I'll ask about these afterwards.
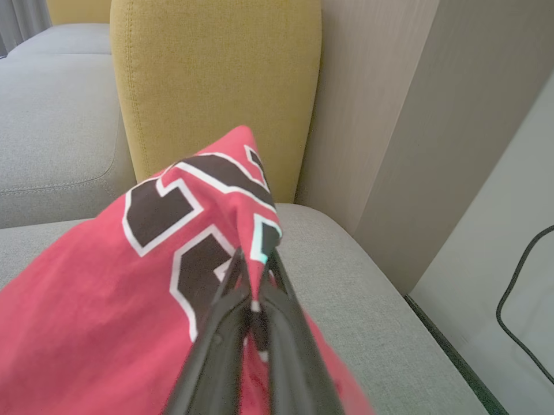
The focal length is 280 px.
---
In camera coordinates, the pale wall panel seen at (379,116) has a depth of 0.39 m.
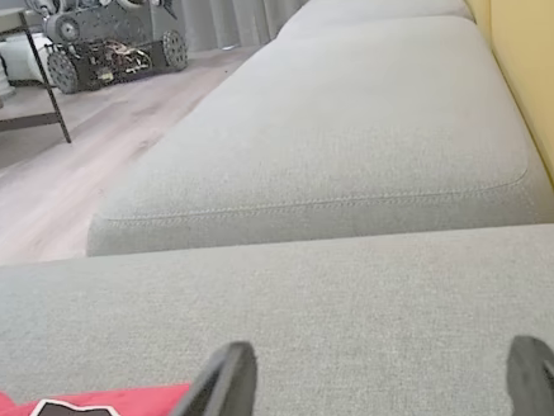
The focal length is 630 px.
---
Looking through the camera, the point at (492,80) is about 1.02 m away.
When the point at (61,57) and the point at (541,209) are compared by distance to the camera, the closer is the point at (541,209).
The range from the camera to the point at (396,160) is 0.73 m.
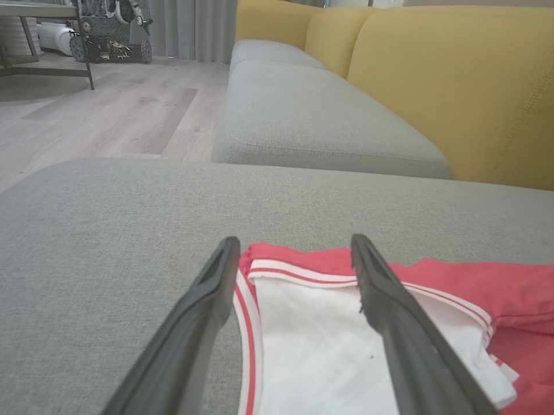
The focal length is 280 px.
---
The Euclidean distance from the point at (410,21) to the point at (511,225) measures 0.95 m.
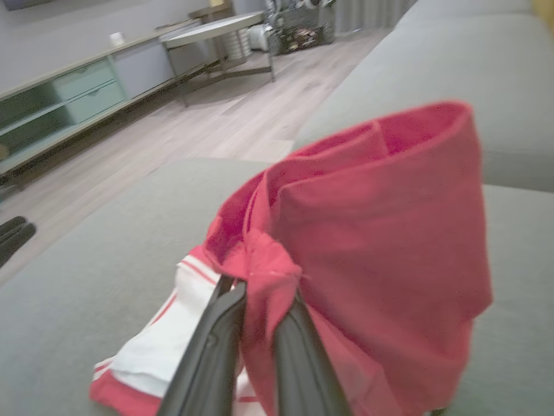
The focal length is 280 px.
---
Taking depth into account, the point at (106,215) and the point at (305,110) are 1.44 m apart.
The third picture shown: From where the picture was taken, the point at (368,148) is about 0.62 m away.
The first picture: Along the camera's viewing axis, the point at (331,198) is 0.51 m out.
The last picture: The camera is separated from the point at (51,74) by 1.70 m.
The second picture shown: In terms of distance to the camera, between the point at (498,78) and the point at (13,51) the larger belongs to the point at (13,51).
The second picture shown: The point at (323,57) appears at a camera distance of 1.24 m.
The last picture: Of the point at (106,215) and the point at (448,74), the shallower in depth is the point at (106,215).
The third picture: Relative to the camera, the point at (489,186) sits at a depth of 0.46 m.
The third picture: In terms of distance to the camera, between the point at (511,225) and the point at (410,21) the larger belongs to the point at (410,21).
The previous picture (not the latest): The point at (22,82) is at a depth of 1.88 m.
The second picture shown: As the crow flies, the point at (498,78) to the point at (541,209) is 0.42 m.
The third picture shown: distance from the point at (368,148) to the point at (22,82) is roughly 2.35 m
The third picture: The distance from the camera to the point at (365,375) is 0.15 m.
